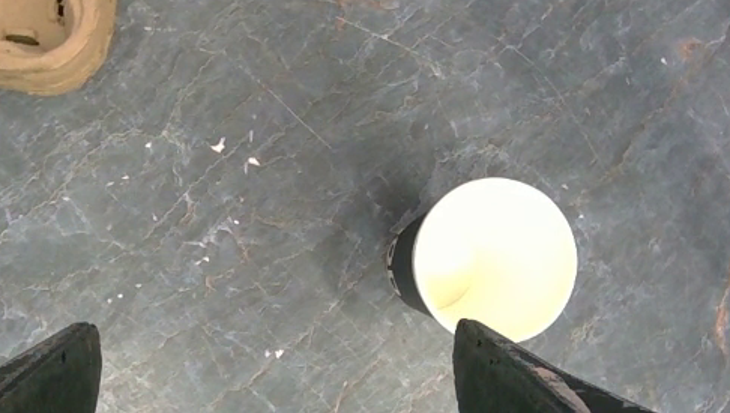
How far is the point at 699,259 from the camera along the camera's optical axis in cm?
50.4

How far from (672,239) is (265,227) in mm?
296

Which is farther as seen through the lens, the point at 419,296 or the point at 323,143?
the point at 323,143

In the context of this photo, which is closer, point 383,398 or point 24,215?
point 24,215

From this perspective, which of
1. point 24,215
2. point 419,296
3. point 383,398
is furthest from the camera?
point 383,398

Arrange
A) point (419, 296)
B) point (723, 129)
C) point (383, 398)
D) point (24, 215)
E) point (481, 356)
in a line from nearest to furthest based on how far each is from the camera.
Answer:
1. point (481, 356)
2. point (419, 296)
3. point (24, 215)
4. point (383, 398)
5. point (723, 129)

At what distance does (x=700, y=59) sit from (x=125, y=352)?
0.464m

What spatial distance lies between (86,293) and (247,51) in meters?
0.193

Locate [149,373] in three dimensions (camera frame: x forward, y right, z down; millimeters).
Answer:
(403, -140, 108)

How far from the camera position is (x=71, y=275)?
398 mm

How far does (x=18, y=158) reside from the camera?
398mm

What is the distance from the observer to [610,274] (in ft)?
1.594

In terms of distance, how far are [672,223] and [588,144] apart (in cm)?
8.5

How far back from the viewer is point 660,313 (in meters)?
0.492

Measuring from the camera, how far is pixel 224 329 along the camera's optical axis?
0.417 meters

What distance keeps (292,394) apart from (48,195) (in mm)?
206

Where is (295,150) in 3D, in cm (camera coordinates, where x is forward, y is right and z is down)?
(44.1, -4.9, -3.7)

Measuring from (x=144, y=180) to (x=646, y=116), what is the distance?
36.2 cm

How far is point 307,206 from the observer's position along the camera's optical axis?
43.9 centimetres

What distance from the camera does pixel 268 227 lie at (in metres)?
0.431

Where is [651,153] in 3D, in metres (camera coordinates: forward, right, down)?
(0.503, 0.205, -0.037)

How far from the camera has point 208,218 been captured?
16.64 inches

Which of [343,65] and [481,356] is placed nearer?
[481,356]
